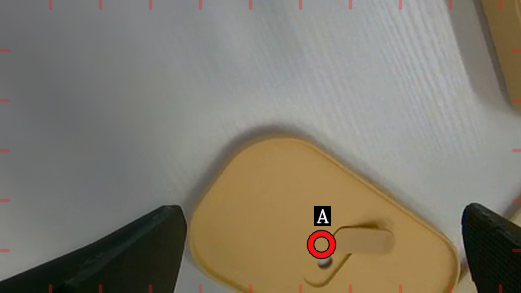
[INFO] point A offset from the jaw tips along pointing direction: 72 millimetres
